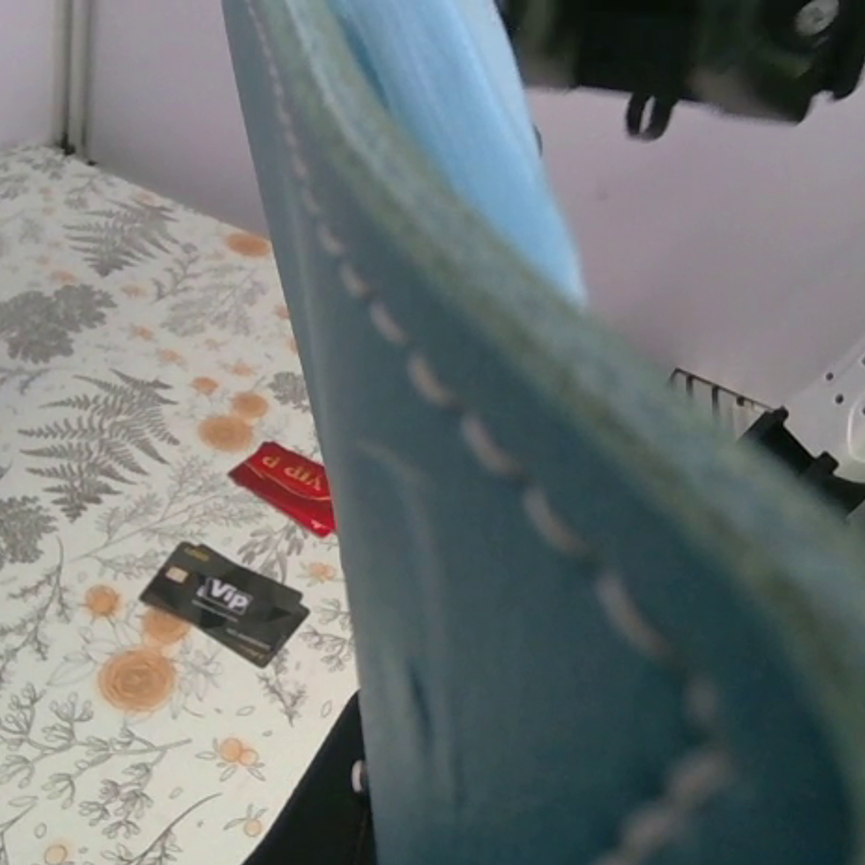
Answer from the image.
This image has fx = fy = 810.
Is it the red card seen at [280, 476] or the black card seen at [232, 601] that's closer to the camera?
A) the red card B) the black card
B
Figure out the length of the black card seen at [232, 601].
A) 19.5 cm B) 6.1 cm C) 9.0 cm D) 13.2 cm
C
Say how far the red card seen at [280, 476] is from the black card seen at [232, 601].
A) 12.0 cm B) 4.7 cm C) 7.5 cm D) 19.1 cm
A
